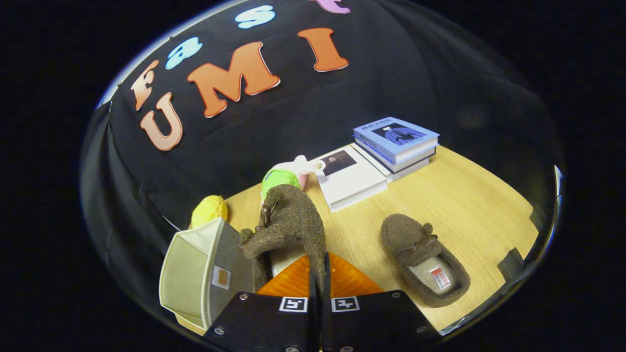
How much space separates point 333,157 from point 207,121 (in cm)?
57.9

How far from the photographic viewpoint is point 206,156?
680 mm

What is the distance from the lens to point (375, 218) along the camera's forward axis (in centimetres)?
33.4

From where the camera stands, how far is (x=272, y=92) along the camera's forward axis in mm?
594

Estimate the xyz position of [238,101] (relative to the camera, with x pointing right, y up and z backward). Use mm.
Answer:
(-316, 362, -584)

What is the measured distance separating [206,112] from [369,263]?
0.826 m

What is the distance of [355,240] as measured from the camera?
0.304 metres

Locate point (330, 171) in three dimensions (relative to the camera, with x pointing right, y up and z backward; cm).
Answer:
(5.2, 1.6, -49.6)

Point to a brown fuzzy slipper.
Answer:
(290, 223)

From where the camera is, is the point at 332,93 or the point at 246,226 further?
the point at 332,93

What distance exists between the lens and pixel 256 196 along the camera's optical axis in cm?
61.7

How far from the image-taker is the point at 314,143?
74.8cm

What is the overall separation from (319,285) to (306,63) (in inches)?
30.40

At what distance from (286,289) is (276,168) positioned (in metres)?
0.385

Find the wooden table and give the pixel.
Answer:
(478,208)

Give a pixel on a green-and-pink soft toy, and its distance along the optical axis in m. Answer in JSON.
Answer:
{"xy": [288, 175], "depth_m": 0.435}

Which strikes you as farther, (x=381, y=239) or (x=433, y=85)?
(x=433, y=85)

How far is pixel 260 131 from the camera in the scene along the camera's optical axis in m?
0.678

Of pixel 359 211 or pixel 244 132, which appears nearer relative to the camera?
pixel 359 211

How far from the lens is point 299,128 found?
701mm
